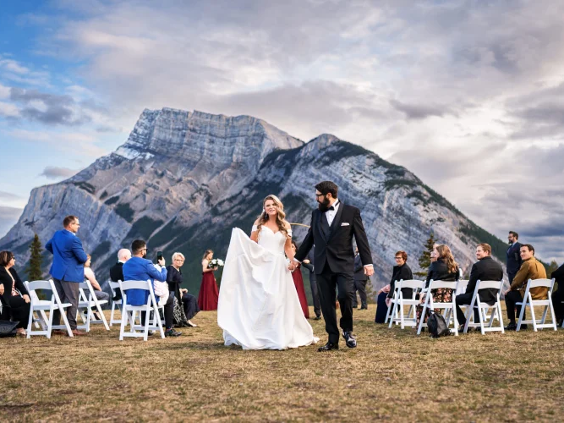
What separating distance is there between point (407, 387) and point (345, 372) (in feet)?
3.20

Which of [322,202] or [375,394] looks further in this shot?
[322,202]

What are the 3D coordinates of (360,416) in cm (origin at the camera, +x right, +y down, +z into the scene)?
(61, 160, 439)

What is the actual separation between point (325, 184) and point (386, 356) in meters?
2.54

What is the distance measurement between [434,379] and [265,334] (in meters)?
3.31

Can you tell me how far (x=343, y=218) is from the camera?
8137 millimetres

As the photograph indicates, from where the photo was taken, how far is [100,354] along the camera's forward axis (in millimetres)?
8255

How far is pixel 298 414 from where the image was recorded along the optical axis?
14.7 feet

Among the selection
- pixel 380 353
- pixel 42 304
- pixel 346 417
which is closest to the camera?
pixel 346 417

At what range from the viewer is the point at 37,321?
1253 centimetres

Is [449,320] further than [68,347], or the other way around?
[449,320]

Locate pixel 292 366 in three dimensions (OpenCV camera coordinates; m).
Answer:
(0.12, 1.86, 6.78)

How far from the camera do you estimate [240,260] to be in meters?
8.92

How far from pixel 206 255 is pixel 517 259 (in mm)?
9582

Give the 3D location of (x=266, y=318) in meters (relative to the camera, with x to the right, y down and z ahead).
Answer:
(-0.23, 1.64, 8.64)

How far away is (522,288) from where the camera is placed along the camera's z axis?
11201mm

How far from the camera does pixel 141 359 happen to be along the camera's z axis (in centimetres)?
761

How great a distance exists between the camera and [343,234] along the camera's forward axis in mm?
8114

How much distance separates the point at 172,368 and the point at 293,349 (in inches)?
86.2

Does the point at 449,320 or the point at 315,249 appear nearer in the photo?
the point at 315,249

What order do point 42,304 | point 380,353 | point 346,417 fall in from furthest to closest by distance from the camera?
point 42,304 → point 380,353 → point 346,417

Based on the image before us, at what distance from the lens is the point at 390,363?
687 centimetres

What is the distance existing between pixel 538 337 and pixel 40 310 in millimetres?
9116
